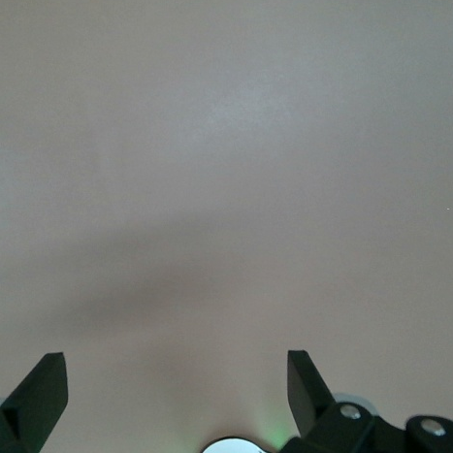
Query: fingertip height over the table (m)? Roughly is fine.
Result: 0.50 m
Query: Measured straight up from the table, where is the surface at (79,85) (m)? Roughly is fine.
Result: 0.00 m
